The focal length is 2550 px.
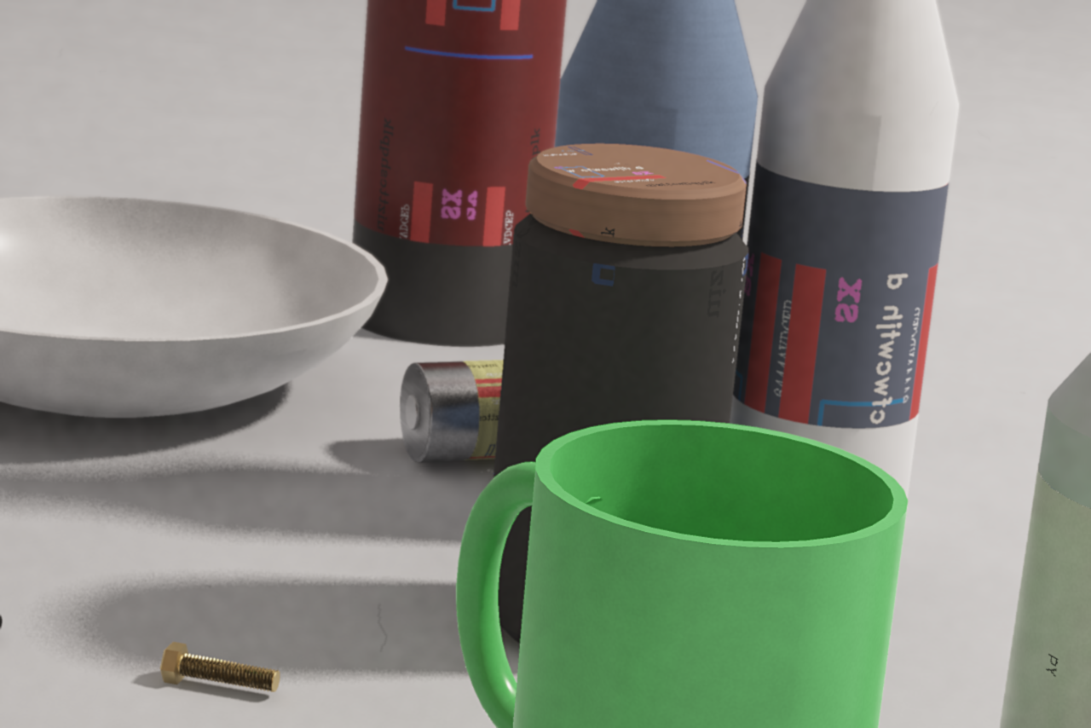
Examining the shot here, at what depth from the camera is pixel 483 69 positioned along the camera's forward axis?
37.18 inches

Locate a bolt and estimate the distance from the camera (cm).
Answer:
(214, 670), 65.6 cm

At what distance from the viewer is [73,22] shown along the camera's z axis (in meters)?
1.587

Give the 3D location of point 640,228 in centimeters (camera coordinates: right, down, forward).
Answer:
(2.4, -3.5, 65.5)

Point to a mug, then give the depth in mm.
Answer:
(686,597), 505 mm

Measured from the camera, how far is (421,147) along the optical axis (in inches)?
37.55

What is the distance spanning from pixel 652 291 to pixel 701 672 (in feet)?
0.555

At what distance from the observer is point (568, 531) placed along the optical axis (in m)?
0.518

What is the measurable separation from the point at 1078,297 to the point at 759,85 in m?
0.479

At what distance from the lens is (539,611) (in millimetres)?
531

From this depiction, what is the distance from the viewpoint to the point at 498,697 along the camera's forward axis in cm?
59.5

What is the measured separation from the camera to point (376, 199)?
0.970 metres

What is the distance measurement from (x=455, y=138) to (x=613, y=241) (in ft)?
0.988

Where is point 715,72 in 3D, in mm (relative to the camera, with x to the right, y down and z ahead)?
(50, -85, 745)

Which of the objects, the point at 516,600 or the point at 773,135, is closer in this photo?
the point at 516,600

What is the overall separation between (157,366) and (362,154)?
19.5cm

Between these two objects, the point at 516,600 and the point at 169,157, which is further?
the point at 169,157

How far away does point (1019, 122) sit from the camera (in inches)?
60.25

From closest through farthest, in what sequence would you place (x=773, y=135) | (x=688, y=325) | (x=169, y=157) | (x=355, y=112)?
1. (x=688, y=325)
2. (x=773, y=135)
3. (x=169, y=157)
4. (x=355, y=112)
